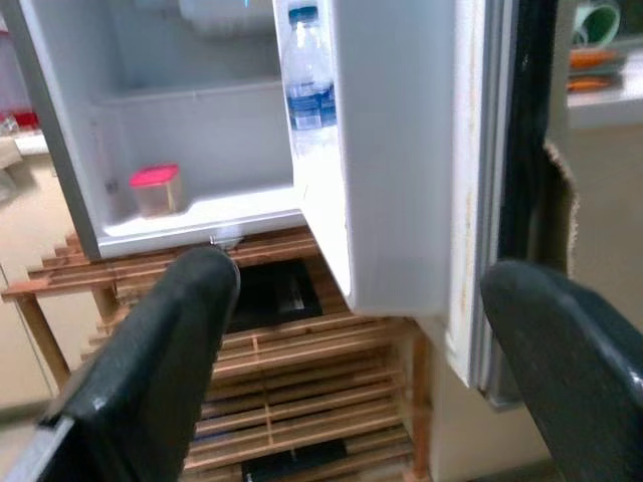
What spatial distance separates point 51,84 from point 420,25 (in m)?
0.463

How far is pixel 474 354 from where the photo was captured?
0.252 m

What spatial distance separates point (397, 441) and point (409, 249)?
76.1cm

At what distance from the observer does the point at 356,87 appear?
223 mm

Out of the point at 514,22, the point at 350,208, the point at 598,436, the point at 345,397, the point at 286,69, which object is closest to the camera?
the point at 598,436

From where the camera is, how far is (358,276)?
0.884ft

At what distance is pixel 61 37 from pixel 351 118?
470mm

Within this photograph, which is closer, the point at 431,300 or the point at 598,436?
the point at 598,436

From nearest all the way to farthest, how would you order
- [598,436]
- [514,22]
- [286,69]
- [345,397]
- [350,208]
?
[598,436] → [514,22] → [350,208] → [286,69] → [345,397]

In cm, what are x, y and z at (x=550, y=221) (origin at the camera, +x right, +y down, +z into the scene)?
(11.5, -1.0, 20.7)

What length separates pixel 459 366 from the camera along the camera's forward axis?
0.267 meters

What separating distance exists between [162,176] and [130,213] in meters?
0.076

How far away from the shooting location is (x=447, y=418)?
2.586 ft

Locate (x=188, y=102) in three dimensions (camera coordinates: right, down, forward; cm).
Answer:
(-22.2, -22.4, 66.1)

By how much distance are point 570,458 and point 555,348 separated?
0.062 ft

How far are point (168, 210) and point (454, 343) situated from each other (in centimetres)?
48.1

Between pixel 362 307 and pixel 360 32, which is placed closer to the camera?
pixel 360 32

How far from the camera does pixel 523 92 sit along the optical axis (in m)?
0.189

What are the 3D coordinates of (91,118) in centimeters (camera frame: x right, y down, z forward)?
(-31.8, -16.6, 55.3)

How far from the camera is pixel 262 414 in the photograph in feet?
2.589

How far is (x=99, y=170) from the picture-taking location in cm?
55.7

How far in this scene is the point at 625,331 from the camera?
64 millimetres

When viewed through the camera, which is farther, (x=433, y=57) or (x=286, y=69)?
(x=286, y=69)
